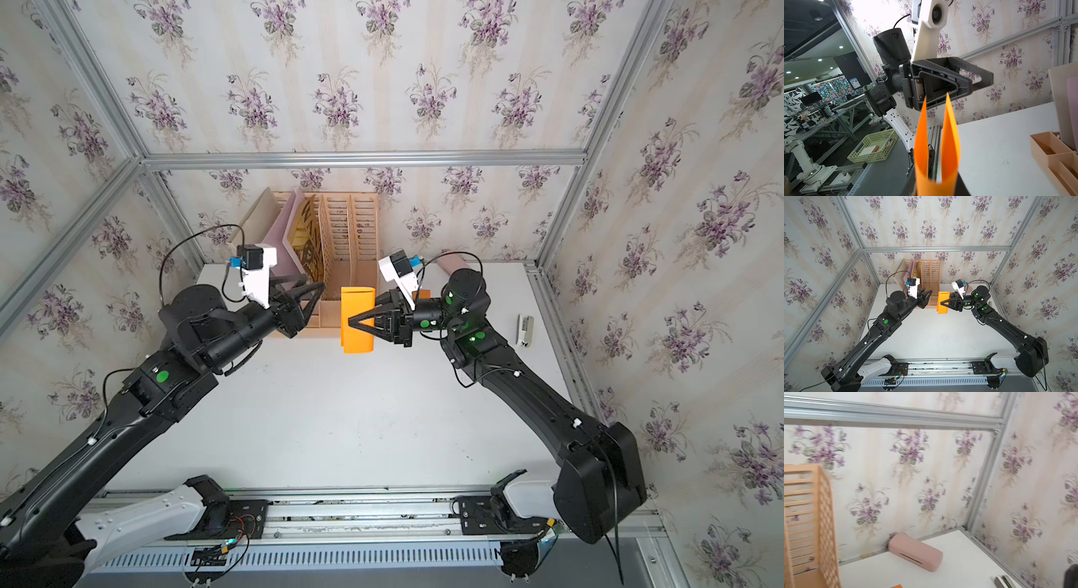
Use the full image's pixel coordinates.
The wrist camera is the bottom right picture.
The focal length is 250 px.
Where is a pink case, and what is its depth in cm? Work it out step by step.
Pixel: (915, 553)
Edges: (889, 539), (940, 564)
Apparent size = sqrt((940 - 889)^2 + (564 - 539)^2) = 57 px
Actual size ≈ 17.2 cm
Depth = focal length * actual size / apparent size = 250 * 17.2 / 57 = 75.4 cm
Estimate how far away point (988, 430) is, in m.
0.85
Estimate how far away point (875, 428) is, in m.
0.60
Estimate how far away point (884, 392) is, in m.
0.57
